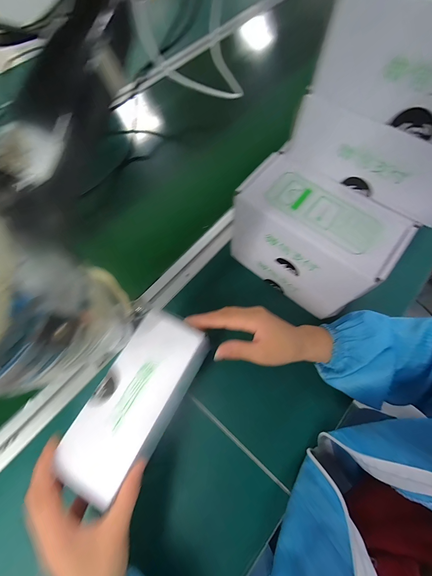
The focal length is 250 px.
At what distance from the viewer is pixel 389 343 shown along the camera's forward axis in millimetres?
310

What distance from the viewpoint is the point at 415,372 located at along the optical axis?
0.310 meters

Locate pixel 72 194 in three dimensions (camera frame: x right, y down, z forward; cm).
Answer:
(-31.8, -20.8, 55.5)

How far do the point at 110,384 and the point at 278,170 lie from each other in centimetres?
31.8

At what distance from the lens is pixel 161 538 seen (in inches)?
11.28

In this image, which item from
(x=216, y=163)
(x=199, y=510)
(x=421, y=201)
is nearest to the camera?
(x=421, y=201)

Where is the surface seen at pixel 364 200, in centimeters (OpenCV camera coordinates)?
(17.1, -10.1, 28.9)

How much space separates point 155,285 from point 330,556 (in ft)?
1.172

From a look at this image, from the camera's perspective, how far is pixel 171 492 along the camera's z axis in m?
0.313

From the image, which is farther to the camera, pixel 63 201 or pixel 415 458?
pixel 63 201

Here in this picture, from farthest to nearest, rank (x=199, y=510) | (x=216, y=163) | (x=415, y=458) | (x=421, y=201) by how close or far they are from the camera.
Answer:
1. (x=216, y=163)
2. (x=199, y=510)
3. (x=421, y=201)
4. (x=415, y=458)

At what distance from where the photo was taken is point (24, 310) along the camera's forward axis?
0.090 metres

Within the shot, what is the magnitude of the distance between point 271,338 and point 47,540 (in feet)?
0.924

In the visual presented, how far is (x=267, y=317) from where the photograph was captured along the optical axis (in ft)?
1.016

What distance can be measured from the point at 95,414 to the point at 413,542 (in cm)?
29.2

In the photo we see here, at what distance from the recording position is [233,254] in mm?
418

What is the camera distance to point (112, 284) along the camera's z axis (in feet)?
0.732

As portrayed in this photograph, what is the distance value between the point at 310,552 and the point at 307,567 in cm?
1.0

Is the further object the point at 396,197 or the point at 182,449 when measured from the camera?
the point at 182,449

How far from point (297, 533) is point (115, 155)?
2.249 ft

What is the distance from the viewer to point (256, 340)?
0.306 m

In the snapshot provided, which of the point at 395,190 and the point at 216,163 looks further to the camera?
the point at 216,163

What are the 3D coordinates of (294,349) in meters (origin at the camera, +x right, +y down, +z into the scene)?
(0.097, 0.075, 0.309)
